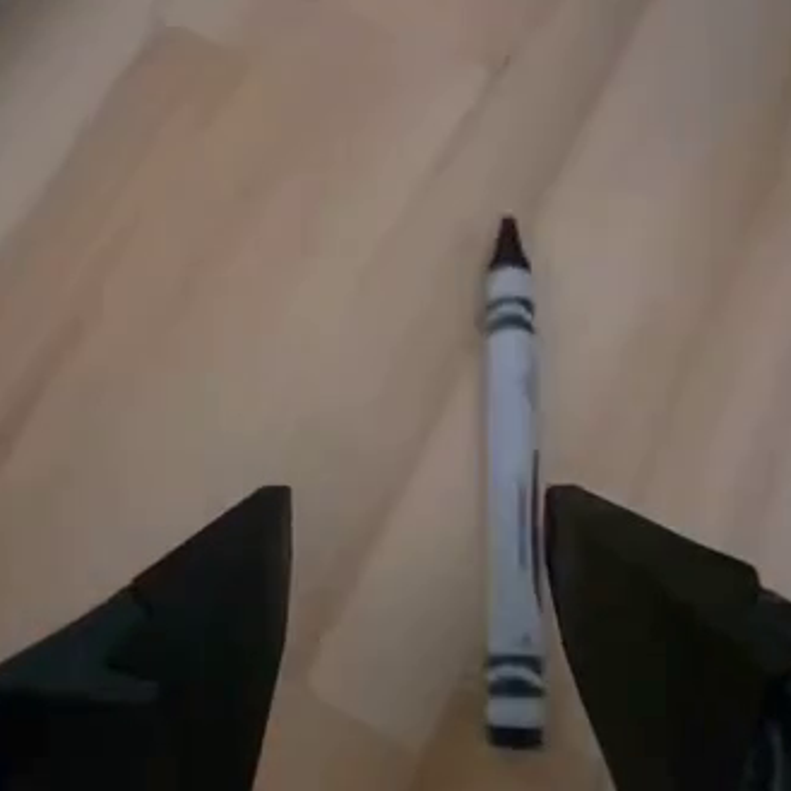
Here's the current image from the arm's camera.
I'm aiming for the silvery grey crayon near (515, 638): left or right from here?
Easy: right.
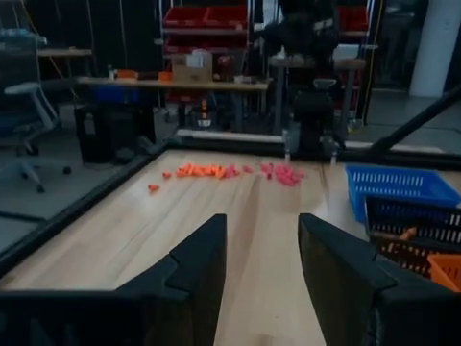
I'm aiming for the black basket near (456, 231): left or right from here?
Easy: right.
